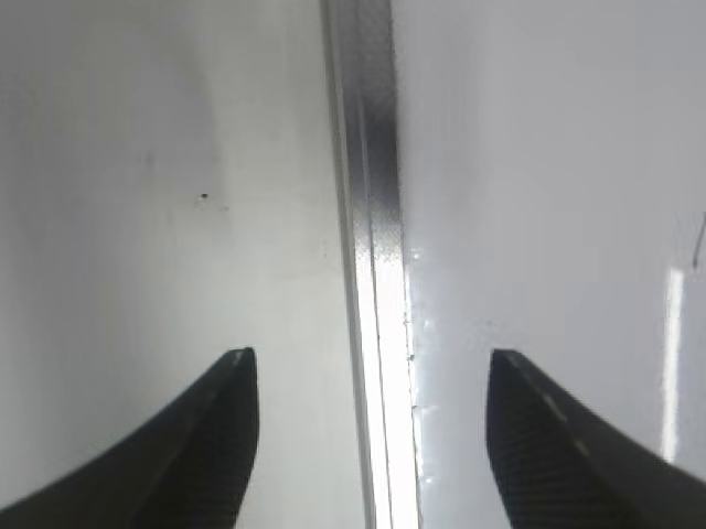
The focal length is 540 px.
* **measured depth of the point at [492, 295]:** 202 mm
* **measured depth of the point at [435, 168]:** 187 mm
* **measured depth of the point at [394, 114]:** 181 mm
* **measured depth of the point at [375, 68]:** 177 mm
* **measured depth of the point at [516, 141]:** 189 mm
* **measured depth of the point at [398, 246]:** 193 mm
